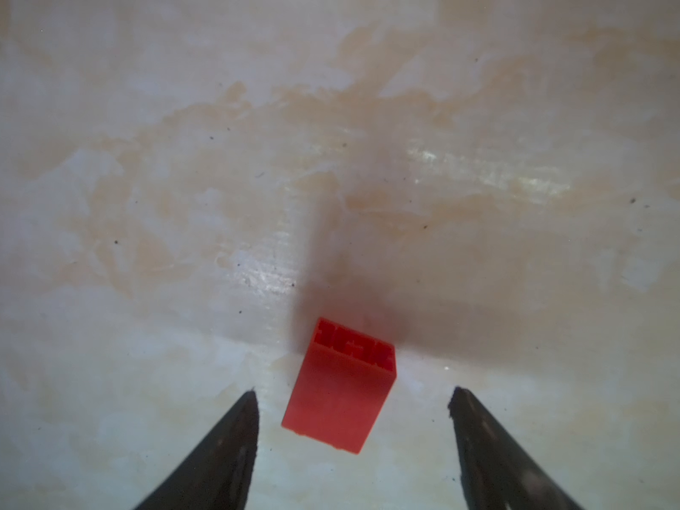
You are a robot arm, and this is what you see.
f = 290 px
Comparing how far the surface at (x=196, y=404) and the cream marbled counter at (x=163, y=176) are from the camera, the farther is the surface at (x=196, y=404).
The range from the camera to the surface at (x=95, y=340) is 0.128 m.
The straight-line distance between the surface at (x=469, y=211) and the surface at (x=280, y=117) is 0.067 m.
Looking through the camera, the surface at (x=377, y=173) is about 0.091 m away.
